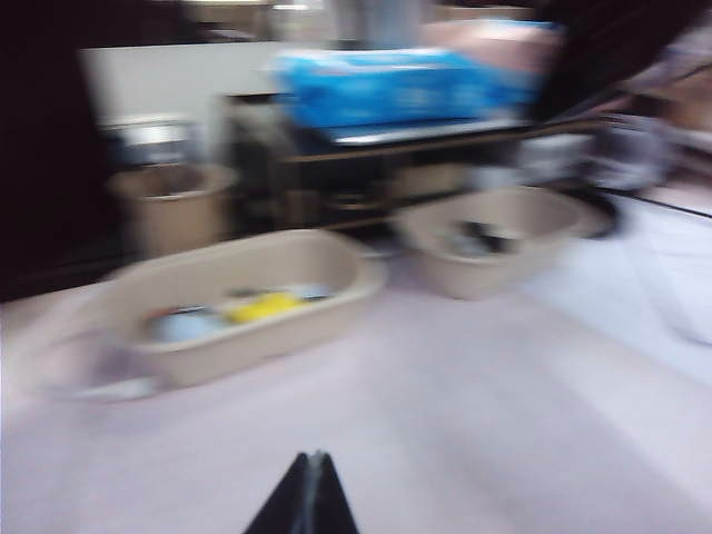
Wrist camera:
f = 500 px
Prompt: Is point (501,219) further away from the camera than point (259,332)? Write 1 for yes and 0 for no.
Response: 1

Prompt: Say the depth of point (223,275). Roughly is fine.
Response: 403 millimetres

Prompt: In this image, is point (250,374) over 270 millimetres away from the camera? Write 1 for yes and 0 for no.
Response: 1

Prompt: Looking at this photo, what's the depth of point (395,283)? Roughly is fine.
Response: 451 millimetres

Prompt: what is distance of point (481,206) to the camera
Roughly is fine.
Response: 518 millimetres

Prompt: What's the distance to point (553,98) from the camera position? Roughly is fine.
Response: 374 millimetres

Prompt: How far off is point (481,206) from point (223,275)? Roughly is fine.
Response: 268 millimetres

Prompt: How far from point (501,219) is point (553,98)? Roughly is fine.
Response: 175 millimetres

